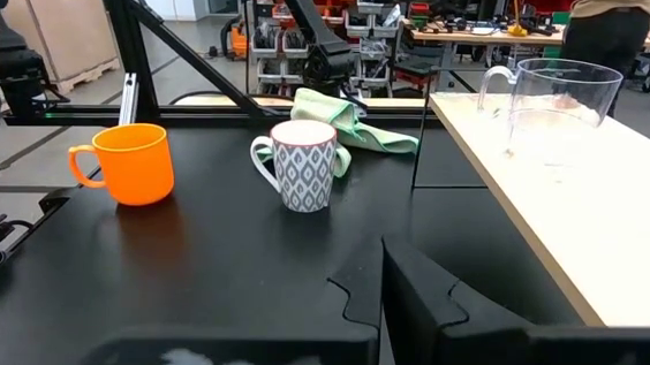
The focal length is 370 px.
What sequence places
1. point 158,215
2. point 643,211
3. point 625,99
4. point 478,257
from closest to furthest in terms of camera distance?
point 643,211, point 478,257, point 158,215, point 625,99

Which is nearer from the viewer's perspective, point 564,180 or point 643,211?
point 643,211

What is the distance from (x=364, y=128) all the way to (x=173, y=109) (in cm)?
41.5

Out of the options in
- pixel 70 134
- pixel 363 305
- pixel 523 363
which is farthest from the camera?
pixel 70 134

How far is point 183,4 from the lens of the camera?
204.06 inches

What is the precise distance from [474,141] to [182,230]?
0.36 metres

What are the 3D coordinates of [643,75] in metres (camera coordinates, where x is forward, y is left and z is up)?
(4.106, -3.674, 1.237)

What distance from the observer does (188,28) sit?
5.04 m

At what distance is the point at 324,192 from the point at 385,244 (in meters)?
0.41

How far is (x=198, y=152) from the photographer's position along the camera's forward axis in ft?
2.18

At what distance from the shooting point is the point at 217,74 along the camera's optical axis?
0.73m

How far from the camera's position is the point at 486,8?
376.3 centimetres

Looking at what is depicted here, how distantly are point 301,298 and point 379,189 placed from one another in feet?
0.78

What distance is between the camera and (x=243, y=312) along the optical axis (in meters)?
0.36

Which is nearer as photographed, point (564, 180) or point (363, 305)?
point (363, 305)

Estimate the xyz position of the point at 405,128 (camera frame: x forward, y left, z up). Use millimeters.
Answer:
(771, -168, 113)

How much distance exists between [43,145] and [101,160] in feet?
9.45

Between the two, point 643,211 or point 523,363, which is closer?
point 523,363

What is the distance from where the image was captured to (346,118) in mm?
647

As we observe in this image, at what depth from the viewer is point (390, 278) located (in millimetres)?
83

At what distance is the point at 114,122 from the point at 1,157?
251.8 cm

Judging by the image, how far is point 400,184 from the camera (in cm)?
57.2

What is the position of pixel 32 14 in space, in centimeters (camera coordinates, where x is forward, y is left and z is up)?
(341.9, 259.3, 149.7)
